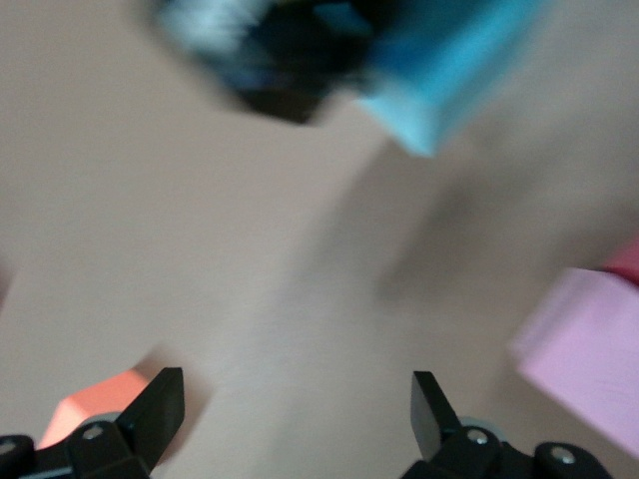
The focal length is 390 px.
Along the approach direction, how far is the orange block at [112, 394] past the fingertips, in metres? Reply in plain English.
Along the gripper's pointing direction, the orange block at [112, 394] lies ahead of the fingertips by 0.115 metres.
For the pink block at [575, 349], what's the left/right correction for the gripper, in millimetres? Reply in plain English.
For the fingers to line up with the pink block at [575, 349], the hand should shift 140 millimetres to the right.
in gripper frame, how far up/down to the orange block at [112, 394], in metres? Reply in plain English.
The up/down offset of the orange block at [112, 394] from the tool axis, in the gripper's frame, is 0.060 metres down.
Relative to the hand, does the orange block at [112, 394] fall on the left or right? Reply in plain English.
Measured against the claw, the orange block at [112, 394] lies left.
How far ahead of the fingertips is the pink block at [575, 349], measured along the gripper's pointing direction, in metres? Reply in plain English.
The forward offset of the pink block at [575, 349] from the gripper's fingertips along the gripper's axis is 0.034 metres.
